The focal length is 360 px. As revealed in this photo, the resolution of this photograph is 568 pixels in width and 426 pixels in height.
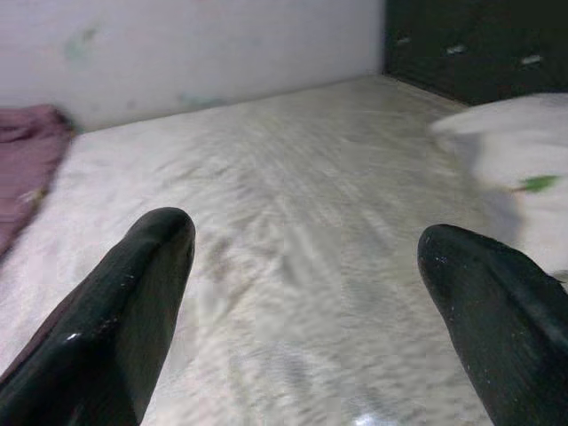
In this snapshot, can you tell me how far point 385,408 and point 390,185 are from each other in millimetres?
492

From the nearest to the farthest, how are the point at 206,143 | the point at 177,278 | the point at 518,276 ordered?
the point at 518,276 < the point at 177,278 < the point at 206,143

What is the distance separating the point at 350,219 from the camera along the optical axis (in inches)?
27.45

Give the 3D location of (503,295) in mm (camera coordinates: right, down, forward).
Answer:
(42, 16, 68)

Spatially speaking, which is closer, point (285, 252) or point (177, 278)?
point (177, 278)

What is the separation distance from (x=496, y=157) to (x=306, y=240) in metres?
0.37

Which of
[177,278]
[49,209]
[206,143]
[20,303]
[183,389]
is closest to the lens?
[177,278]

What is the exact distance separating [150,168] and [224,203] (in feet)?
0.99

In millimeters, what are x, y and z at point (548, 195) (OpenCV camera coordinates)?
(378, -26, 512)

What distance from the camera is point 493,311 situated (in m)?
0.07

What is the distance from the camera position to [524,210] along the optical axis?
521 mm

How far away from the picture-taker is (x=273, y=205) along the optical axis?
76.0cm

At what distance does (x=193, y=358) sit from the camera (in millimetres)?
480

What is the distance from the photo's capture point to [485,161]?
65.1 centimetres

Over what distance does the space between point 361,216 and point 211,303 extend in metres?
0.33

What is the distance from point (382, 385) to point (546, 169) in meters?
0.41

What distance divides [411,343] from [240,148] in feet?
2.31

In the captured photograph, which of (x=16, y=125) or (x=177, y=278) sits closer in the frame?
(x=177, y=278)

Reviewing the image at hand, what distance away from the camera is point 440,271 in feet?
0.31

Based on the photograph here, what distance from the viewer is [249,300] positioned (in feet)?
1.82

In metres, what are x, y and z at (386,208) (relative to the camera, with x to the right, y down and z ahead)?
(0.202, -0.011, 0.721)

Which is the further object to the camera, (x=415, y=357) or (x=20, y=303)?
(x=20, y=303)

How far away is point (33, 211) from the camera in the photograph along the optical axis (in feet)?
2.69
